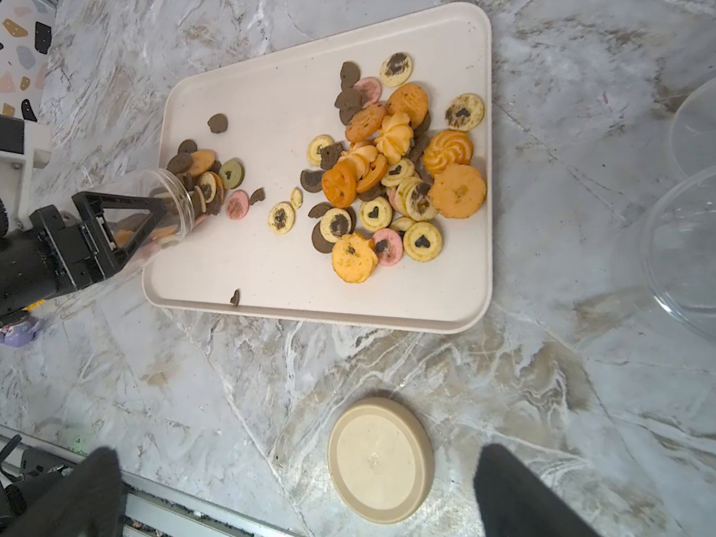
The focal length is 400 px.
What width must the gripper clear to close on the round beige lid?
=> Around 0.084 m.
